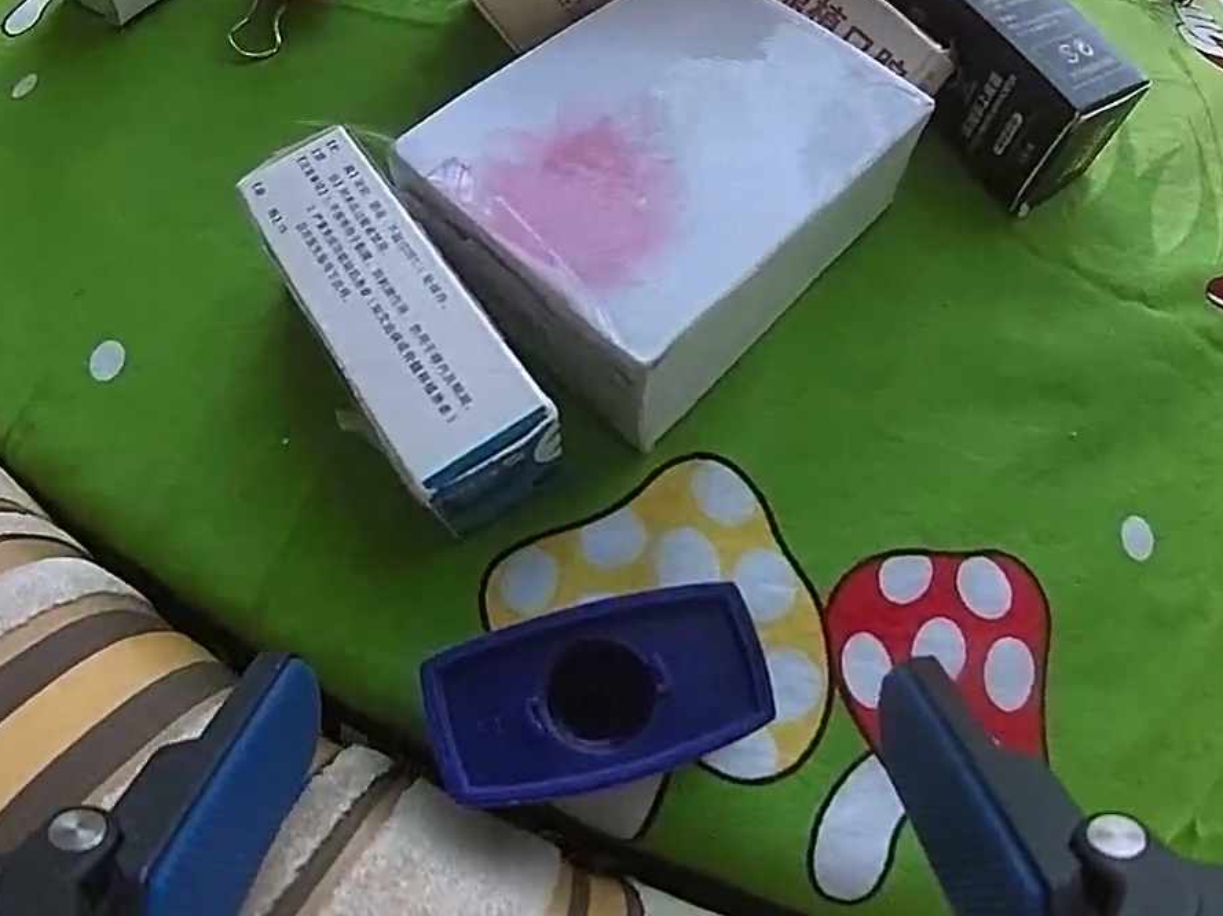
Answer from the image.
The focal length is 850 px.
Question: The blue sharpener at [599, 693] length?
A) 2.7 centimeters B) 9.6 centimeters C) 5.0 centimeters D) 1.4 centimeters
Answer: C) 5.0 centimeters

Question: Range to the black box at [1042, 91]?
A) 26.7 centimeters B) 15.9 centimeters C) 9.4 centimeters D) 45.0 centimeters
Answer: B) 15.9 centimeters

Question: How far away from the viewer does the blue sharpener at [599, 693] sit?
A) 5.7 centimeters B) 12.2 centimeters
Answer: B) 12.2 centimeters

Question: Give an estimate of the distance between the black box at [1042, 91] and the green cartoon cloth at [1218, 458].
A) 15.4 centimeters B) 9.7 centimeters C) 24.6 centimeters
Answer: B) 9.7 centimeters

